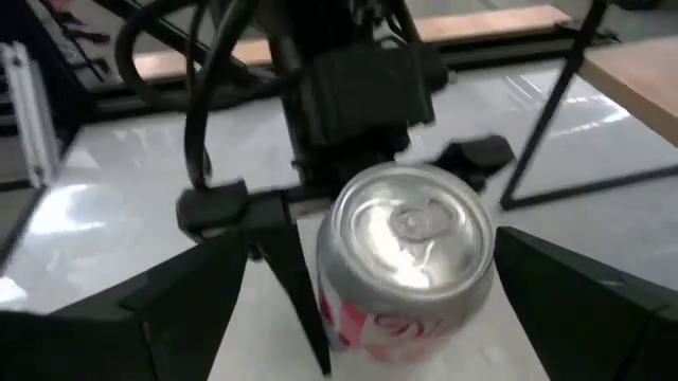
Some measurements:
Input: Between pixel (548, 259) and pixel (484, 128), what's closest to the camera?
Output: pixel (548, 259)
Input: How much farther from the viewer is pixel (30, 302) than pixel (382, 120) (cm)? Leave out the unit.
Output: 14.2
Input: From where this photo was taken, how far away is pixel (531, 203) (cm)? Leave out the unit.
Output: 30.9
Input: How far is pixel (531, 183) from me, looking through this camera (cm)? Leave out the unit.
Output: 32.7
